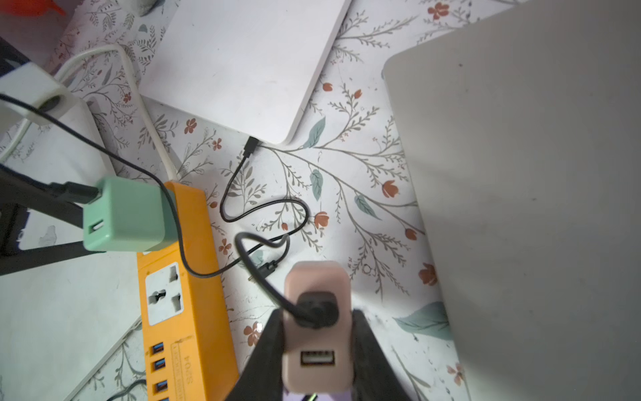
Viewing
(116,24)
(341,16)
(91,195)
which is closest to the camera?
(91,195)

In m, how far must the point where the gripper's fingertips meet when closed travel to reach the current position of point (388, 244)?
0.075

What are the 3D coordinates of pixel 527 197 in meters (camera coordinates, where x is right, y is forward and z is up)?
(0.112, 0.119, -0.001)

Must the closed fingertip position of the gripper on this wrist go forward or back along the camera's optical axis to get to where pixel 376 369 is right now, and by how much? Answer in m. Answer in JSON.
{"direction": "back", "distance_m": 0.031}

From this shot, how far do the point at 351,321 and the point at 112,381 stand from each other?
0.258 m

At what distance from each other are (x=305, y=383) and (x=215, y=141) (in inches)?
8.09

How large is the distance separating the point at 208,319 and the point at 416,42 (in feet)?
0.811

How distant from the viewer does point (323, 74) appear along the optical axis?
0.639 ft

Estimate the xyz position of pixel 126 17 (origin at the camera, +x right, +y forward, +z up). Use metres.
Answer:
(-0.283, 0.329, 0.246)

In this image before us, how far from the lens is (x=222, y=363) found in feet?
0.512

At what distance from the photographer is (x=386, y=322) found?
0.463 feet

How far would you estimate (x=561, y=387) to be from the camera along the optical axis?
10.2 centimetres

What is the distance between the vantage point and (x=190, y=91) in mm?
227

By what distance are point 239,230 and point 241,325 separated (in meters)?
0.069

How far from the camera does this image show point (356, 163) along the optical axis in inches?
6.65

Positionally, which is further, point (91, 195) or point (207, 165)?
point (207, 165)

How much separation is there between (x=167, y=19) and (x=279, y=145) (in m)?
0.267

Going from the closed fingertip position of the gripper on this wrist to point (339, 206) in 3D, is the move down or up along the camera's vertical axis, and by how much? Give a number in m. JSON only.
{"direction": "up", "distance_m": 0.044}

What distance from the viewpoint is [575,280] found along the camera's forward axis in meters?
0.106

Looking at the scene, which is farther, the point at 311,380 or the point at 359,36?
the point at 359,36

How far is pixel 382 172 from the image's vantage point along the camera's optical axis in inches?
6.34

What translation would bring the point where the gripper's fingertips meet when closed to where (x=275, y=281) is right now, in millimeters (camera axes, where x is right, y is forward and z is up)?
(-33, 75, -10)

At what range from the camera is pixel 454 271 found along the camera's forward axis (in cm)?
12.4

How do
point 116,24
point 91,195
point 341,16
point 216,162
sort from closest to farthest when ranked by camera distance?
1. point 91,195
2. point 341,16
3. point 216,162
4. point 116,24

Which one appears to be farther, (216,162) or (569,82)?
(216,162)

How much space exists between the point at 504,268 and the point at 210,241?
0.204 m

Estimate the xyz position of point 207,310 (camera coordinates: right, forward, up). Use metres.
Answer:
(-0.080, 0.162, -0.077)
